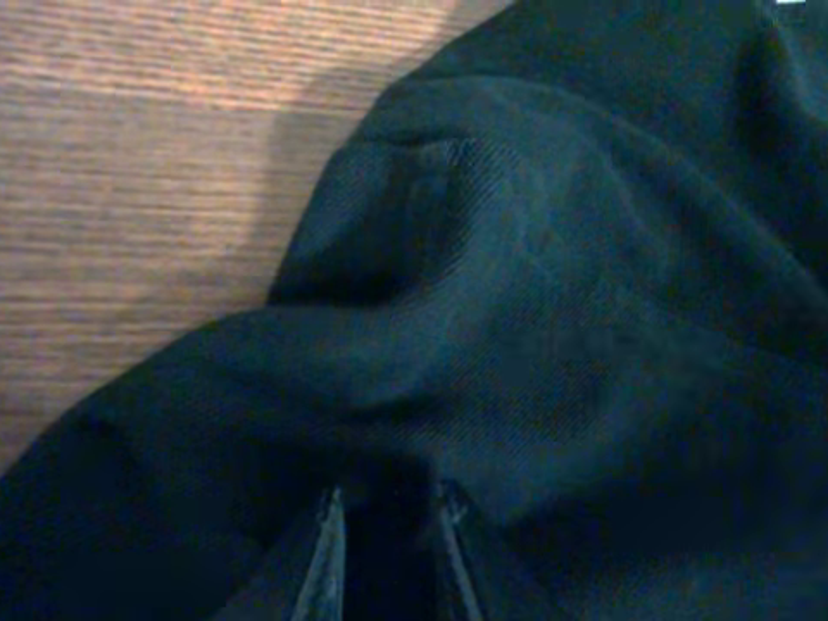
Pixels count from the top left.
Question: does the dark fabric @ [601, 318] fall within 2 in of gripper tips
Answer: no

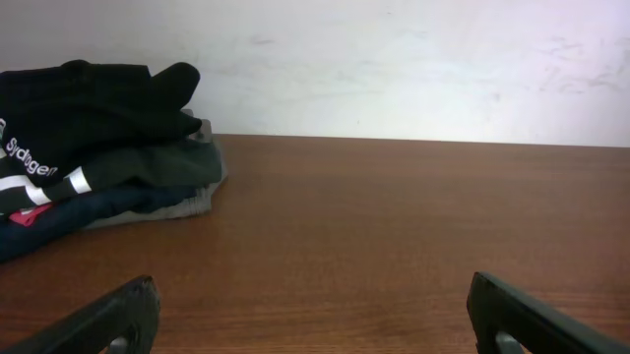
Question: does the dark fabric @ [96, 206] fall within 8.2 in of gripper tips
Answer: no

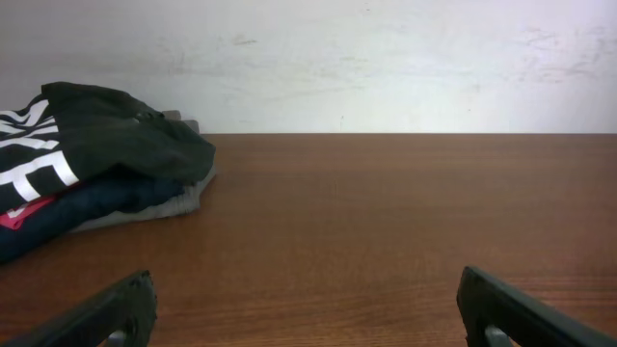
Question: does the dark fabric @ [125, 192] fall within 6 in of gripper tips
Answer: no

